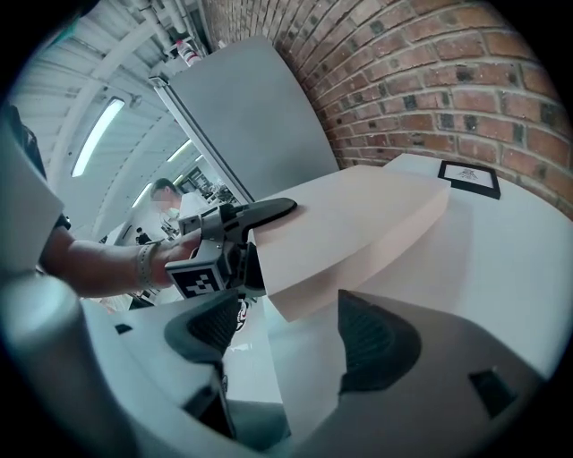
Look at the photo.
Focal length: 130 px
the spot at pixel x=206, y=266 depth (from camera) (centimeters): 11.5
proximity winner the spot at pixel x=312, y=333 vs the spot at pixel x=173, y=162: spot at pixel x=312, y=333
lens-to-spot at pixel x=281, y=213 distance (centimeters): 19.0
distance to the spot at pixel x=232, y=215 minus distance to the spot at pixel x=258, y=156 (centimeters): -38.4
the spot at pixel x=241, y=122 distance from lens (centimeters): 48.3
